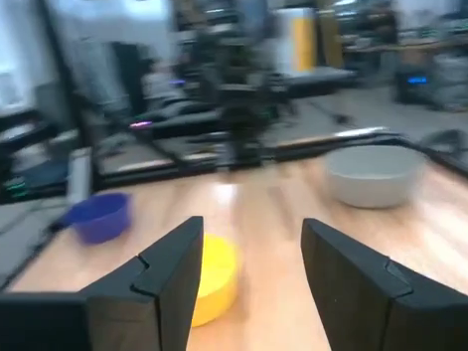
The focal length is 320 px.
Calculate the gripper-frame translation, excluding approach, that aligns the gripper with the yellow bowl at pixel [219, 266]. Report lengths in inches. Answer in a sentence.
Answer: The in-plane displacement between the gripper axis and the yellow bowl amounts to 0.9 inches left and 7.3 inches down.
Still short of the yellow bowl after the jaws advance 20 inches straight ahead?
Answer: no
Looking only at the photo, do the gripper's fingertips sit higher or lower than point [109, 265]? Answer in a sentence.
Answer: In the photo, the gripper's fingertips appear higher than point [109, 265].
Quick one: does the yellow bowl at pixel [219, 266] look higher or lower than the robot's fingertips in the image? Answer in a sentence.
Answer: The yellow bowl at pixel [219, 266] is lower in the image.
